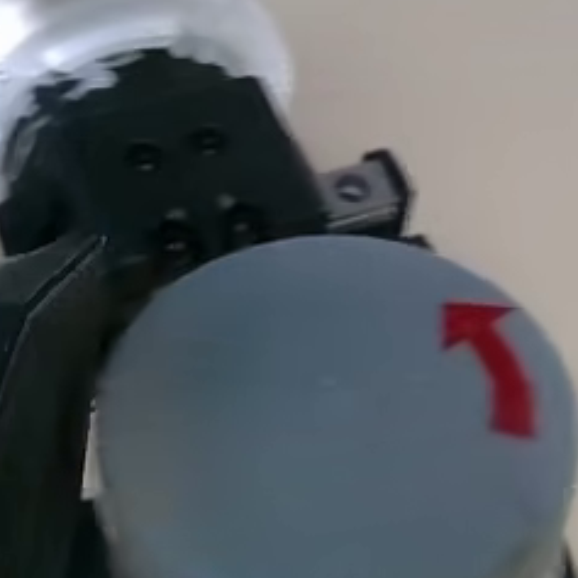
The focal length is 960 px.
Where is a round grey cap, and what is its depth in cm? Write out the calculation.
Position in the image: (337, 420)
Edge pixels: (98, 449), (576, 449)
Apparent size = 576 - 98 = 478 px
Actual size ~ 5.4 cm
Depth = focal length * actual size / apparent size = 960 * 5.4 / 478 = 10.8 cm
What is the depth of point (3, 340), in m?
0.095
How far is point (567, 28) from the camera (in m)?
0.533
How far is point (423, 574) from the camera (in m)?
0.096
